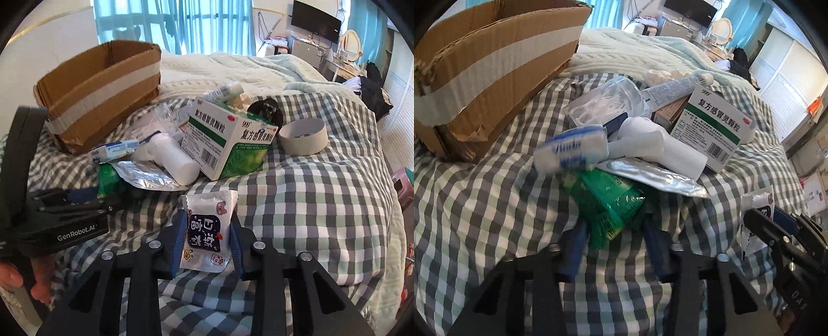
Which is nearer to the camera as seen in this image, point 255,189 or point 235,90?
point 255,189

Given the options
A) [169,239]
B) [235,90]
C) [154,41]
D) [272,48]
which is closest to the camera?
[169,239]

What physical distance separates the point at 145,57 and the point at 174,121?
0.173 meters

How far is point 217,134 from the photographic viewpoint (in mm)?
155

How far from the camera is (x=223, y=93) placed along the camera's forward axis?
0.195 metres

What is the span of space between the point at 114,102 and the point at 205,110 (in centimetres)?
20.7

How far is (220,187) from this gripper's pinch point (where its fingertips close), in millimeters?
37

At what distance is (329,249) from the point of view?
3.34 inches

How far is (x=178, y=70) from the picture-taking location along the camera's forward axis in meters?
0.486

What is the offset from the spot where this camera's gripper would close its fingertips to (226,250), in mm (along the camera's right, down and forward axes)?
(12, 17, -28)

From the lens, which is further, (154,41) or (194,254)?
(154,41)

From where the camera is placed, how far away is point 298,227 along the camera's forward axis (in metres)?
0.105

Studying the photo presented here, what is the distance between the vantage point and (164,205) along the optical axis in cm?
17.2

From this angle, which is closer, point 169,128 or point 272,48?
point 169,128

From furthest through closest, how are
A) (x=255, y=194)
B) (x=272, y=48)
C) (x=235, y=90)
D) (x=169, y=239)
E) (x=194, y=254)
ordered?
(x=272, y=48) > (x=235, y=90) > (x=255, y=194) > (x=194, y=254) > (x=169, y=239)

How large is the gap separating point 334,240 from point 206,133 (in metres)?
0.161

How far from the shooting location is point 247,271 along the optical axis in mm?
59

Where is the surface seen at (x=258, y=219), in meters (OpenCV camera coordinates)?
(0.043, 0.039, 0.125)

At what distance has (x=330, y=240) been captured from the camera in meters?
0.088

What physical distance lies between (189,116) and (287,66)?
56.4cm

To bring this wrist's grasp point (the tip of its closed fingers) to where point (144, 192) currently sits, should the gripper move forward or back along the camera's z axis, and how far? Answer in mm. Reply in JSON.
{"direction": "forward", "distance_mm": 47}

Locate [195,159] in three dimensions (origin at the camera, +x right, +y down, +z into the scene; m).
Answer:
(-0.014, -0.016, 0.188)

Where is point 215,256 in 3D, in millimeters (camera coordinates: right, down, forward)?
(6, 60, 103)

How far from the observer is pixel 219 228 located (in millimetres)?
101

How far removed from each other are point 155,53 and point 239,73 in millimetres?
304

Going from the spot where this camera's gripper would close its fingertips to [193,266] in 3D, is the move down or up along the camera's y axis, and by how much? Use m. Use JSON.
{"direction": "down", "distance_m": 0.037}

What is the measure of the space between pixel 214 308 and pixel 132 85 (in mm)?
363
